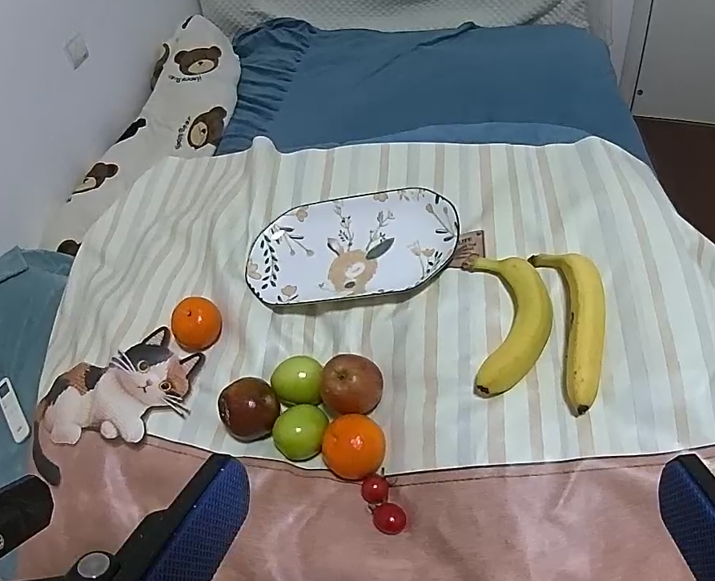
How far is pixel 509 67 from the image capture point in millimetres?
1342

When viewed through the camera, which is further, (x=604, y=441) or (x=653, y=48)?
(x=653, y=48)

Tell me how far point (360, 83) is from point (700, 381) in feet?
4.30

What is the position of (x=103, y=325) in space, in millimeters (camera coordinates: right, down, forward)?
(-342, 42, 597)

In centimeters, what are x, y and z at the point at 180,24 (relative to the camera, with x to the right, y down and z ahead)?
(-71.1, -99.0, 159.3)

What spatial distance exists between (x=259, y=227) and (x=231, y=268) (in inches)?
2.92

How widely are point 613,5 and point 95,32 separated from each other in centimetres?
177.8

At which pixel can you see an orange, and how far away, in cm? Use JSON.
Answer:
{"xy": [354, 447], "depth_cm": 44.6}

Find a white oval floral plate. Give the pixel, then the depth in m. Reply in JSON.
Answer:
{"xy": [351, 247], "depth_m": 0.616}

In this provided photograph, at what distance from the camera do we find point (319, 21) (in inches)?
66.02

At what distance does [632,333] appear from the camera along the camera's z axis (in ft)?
1.36

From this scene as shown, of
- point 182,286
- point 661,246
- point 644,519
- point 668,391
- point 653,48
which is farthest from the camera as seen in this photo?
point 653,48

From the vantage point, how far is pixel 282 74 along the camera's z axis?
1529 millimetres

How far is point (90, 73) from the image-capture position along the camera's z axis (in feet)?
3.98

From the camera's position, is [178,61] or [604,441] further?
[178,61]

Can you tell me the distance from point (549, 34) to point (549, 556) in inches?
64.00

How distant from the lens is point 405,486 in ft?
1.41

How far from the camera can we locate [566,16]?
1469 millimetres

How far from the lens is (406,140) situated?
0.71 meters
